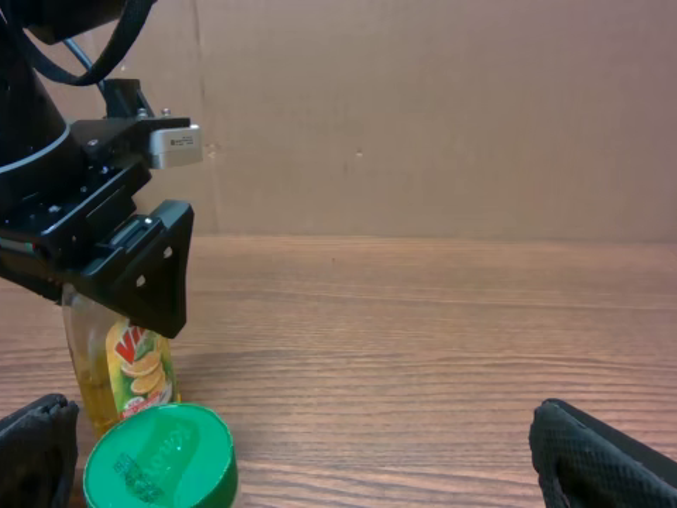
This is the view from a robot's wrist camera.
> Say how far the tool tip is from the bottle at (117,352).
About 21.0 cm straight-line.
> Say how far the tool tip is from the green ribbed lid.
About 14.4 cm straight-line.
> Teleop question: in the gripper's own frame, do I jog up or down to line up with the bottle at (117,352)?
It's down in the gripper's frame.
